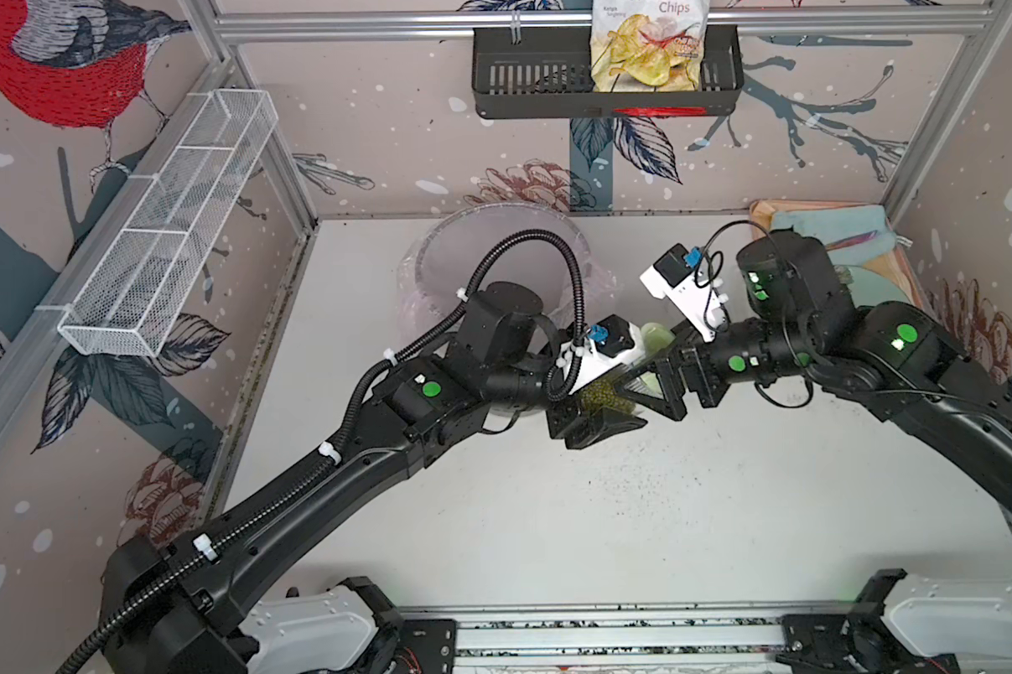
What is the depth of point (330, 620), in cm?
58.2
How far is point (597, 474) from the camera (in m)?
0.896
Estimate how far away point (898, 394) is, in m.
0.449
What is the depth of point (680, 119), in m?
1.144
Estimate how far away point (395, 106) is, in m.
1.110
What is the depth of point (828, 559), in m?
0.833
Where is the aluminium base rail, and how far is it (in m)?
(666, 653), 0.755 m
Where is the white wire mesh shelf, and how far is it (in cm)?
(221, 139), 92.9 cm
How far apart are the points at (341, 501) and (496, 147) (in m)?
0.819
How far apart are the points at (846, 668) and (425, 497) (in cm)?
57.8
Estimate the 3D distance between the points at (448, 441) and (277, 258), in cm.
84.1
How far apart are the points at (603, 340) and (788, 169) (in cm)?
80.8
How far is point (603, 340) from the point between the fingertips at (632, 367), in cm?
8.9
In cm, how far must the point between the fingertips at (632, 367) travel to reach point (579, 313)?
11.2
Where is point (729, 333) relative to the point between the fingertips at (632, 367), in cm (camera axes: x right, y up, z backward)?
8.2, 4.6, 8.0
